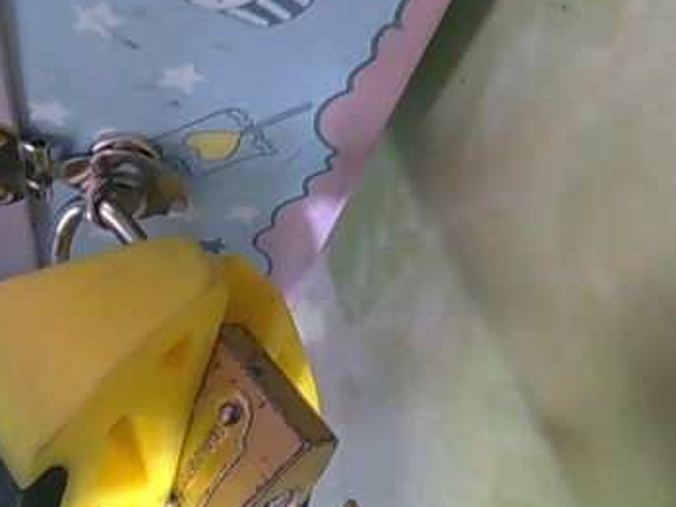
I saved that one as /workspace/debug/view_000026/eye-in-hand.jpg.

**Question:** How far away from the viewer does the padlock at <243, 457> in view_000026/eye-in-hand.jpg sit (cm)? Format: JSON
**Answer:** {"estimate_cm": 10.6}

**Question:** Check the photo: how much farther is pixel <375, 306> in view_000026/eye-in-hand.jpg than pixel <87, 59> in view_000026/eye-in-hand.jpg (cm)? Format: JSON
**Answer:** {"estimate_cm": 6.2}

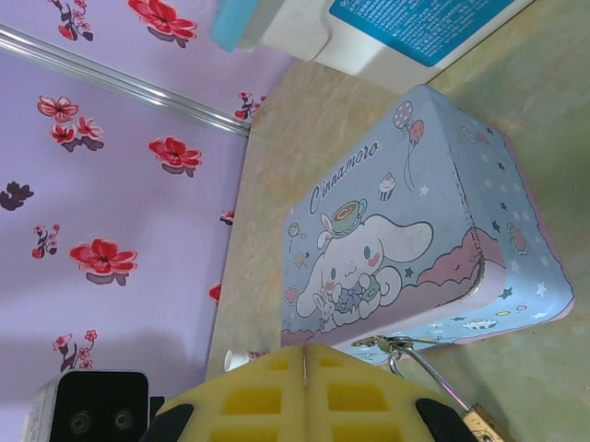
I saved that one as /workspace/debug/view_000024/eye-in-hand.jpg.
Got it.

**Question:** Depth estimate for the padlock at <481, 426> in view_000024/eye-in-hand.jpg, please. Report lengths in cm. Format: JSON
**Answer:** {"estimate_cm": 18.1}

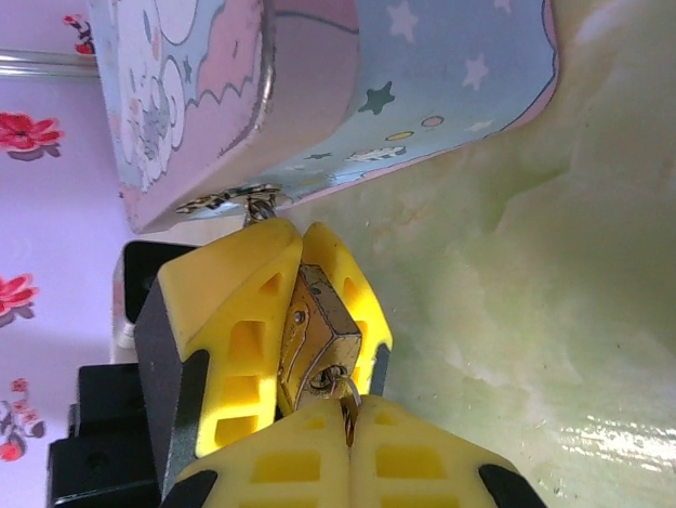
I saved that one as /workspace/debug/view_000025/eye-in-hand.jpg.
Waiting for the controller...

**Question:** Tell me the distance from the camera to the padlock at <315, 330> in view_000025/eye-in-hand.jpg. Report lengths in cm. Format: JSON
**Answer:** {"estimate_cm": 9.5}

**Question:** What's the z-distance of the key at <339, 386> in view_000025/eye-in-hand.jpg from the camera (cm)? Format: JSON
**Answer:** {"estimate_cm": 9.7}

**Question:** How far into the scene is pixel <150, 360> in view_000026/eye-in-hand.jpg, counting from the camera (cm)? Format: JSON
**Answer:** {"estimate_cm": 10.4}

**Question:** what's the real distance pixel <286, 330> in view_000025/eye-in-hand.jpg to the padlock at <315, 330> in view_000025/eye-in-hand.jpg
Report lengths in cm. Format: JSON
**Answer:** {"estimate_cm": 1.1}

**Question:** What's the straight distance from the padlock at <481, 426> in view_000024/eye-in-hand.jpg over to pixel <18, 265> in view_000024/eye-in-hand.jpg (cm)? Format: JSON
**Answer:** {"estimate_cm": 73.7}

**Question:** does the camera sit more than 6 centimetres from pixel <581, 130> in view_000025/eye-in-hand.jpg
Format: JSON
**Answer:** {"estimate": true}

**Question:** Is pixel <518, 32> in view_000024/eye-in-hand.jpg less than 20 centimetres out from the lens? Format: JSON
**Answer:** {"estimate": false}

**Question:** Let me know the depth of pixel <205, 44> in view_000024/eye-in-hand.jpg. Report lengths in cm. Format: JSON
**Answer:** {"estimate_cm": 67.4}

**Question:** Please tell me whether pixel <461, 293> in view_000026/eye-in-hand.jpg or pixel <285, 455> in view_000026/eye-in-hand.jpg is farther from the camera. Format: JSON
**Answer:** {"estimate": "pixel <461, 293> in view_000026/eye-in-hand.jpg"}

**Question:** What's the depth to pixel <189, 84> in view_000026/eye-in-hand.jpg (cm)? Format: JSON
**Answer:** {"estimate_cm": 12.1}

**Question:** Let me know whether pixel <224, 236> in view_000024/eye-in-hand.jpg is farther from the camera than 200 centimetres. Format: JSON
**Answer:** {"estimate": false}

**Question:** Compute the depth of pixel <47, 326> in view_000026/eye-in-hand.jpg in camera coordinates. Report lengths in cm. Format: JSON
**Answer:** {"estimate_cm": 10.7}

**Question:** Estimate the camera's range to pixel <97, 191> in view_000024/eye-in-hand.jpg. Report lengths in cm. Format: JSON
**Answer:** {"estimate_cm": 71.8}

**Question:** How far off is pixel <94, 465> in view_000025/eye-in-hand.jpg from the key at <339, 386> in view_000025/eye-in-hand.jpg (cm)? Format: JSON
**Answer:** {"estimate_cm": 7.8}

